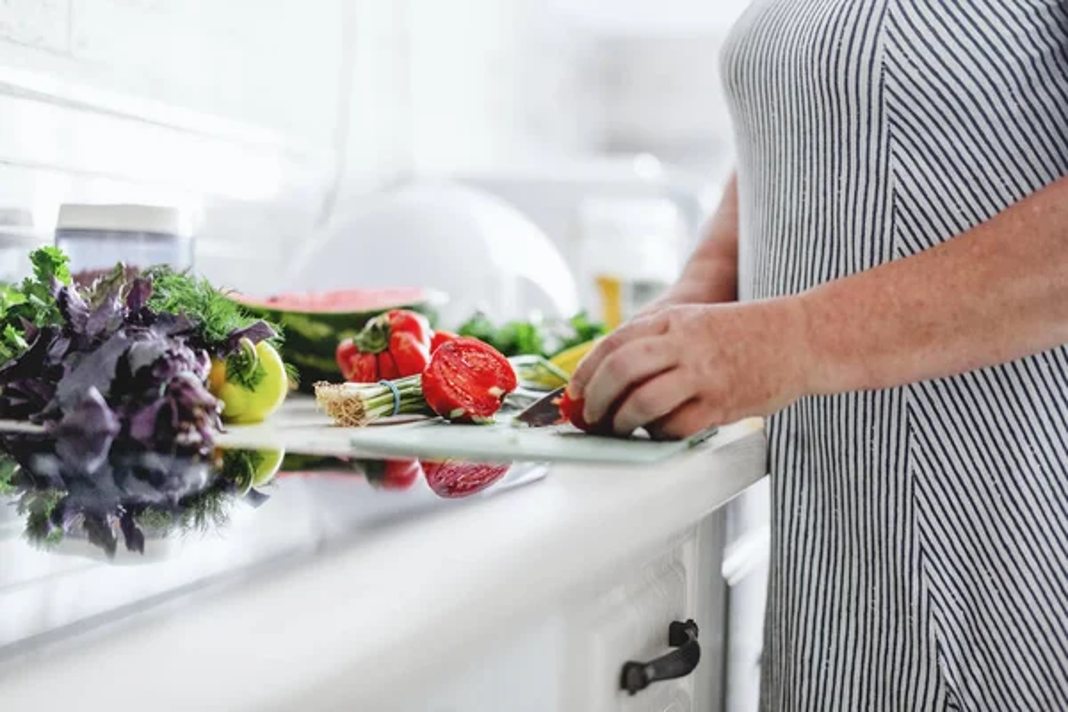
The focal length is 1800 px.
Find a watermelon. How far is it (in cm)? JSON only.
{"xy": [331, 323], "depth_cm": 172.4}
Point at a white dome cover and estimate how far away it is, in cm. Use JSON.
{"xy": [445, 255], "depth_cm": 201.8}
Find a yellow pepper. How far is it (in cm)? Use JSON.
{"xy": [250, 383], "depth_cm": 140.5}
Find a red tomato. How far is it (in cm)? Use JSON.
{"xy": [467, 380], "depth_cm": 142.1}
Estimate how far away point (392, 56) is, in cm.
263.1
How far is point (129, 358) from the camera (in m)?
1.254
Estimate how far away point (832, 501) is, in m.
1.398
